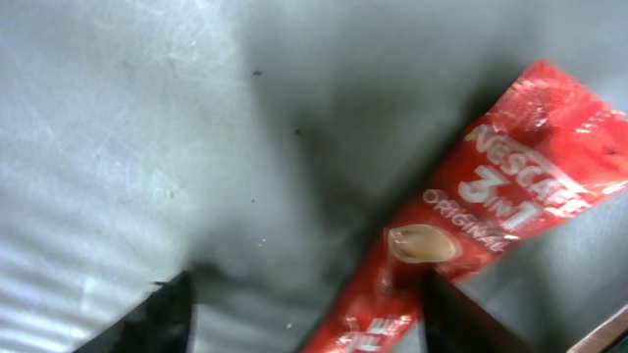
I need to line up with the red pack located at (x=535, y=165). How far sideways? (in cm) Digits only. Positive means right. 4.9
